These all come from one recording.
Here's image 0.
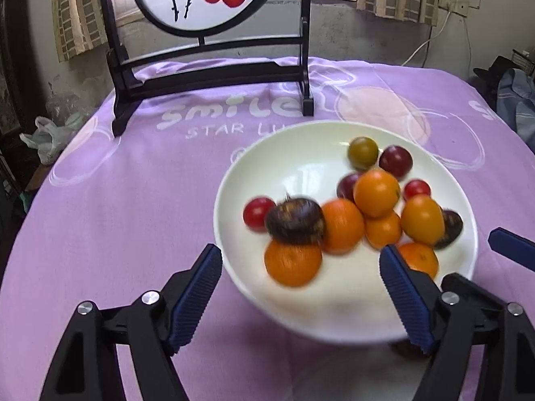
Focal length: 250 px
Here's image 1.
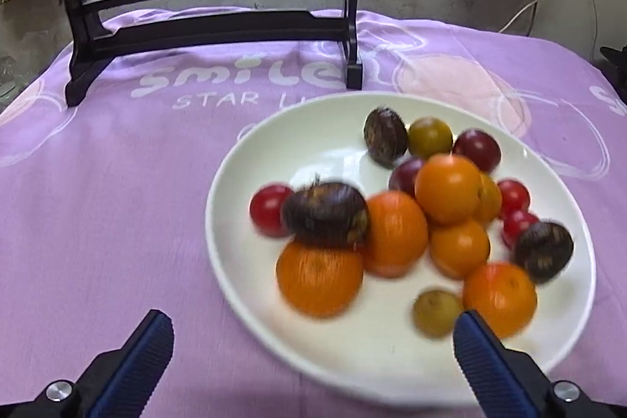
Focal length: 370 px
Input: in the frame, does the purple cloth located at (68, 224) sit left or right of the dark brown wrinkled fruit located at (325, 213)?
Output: left
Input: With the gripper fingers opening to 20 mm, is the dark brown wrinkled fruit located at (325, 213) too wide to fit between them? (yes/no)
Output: Yes.
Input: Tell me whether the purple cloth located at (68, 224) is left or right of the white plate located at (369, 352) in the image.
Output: left
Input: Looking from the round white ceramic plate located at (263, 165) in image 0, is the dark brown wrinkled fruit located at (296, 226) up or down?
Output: down
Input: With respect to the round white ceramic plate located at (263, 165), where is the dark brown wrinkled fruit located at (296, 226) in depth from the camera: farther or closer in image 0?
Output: closer
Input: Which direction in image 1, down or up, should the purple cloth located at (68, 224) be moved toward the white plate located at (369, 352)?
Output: down
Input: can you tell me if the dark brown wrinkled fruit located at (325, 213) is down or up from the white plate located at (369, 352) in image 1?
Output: up
